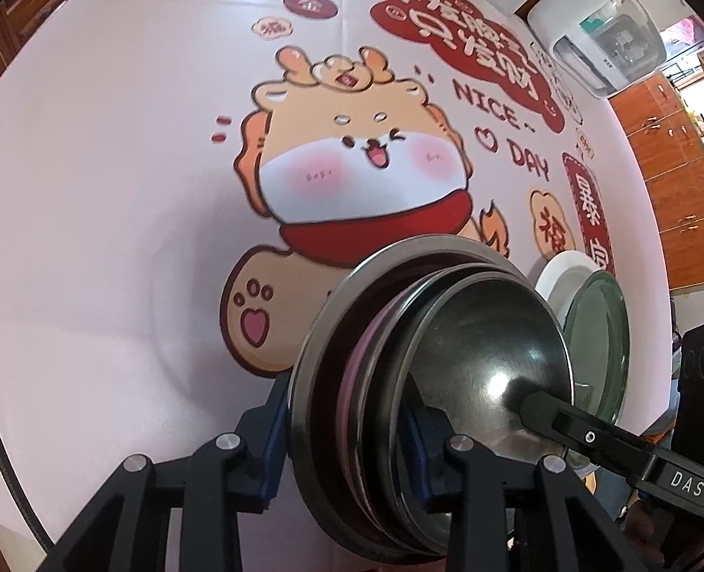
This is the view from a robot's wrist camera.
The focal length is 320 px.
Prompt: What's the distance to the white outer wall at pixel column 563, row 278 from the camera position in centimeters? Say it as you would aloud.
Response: Twenty-three centimetres

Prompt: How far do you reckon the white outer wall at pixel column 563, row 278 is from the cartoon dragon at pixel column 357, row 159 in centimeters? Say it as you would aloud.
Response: Twenty centimetres

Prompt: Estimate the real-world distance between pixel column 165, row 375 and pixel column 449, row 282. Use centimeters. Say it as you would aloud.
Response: Fourteen centimetres

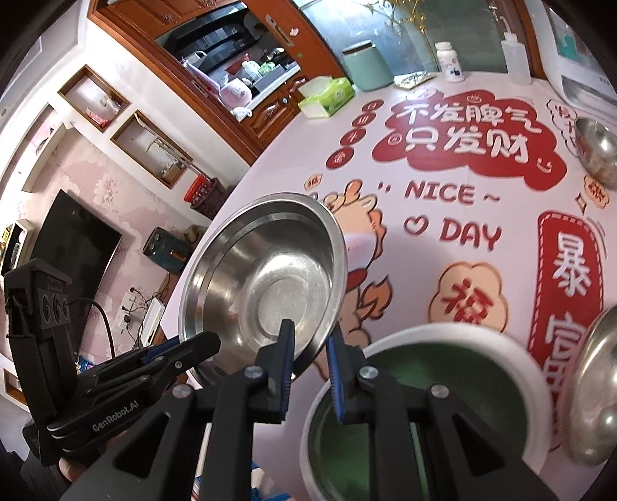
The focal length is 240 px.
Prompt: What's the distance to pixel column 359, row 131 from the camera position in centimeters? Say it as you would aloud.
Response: Forty-one centimetres

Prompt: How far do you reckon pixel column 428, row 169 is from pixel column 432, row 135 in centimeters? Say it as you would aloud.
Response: Nine centimetres

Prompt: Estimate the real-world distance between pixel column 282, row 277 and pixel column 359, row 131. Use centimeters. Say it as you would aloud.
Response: Thirty-seven centimetres

